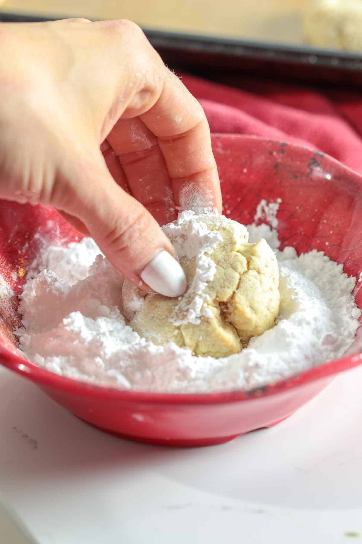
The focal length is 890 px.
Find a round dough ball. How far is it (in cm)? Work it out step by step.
Pixel: (211, 289)
Edges: (151, 340), (265, 241)
Size in the image = sqrt((265 - 151)^2 + (340 - 241)^2) = 151 px
Actual size: about 4.6 cm
Distance from the camera = focal length * actual size / size in the image = 890 * 4.6 / 151 = 27.1 cm
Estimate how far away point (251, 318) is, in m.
0.269
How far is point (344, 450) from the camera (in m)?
0.272
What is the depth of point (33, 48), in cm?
23.7
